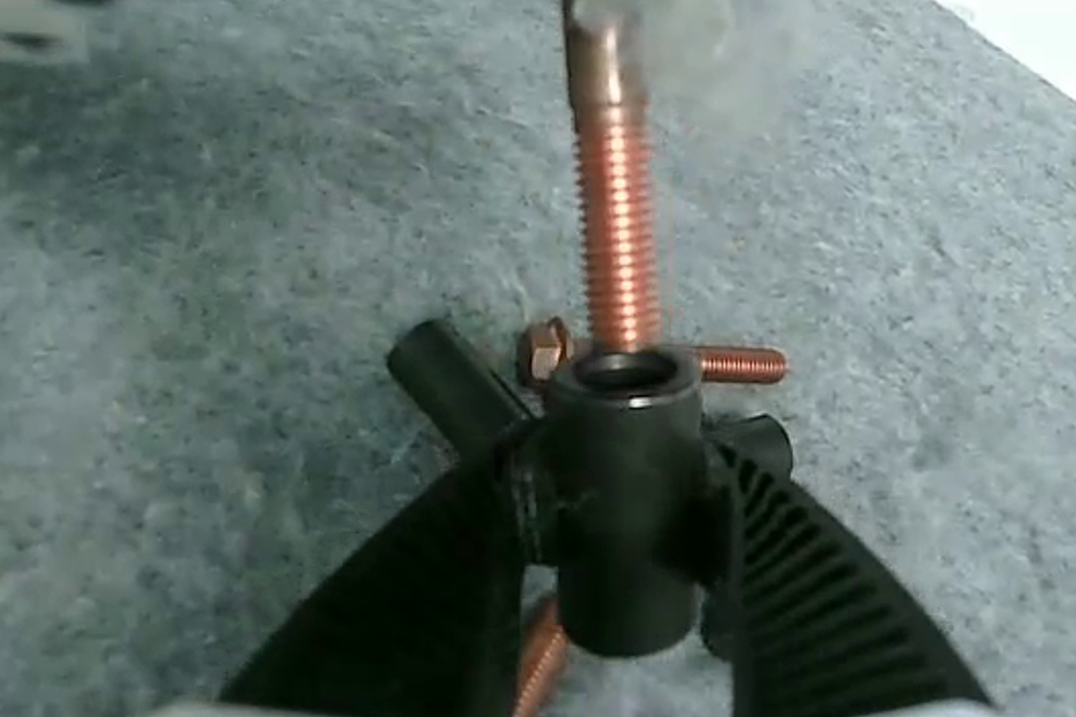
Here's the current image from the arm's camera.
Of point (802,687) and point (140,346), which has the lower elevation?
Point (140,346)
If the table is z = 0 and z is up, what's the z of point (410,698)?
4.0 inches
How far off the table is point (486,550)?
3.7 inches
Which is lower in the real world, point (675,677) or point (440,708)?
Point (675,677)
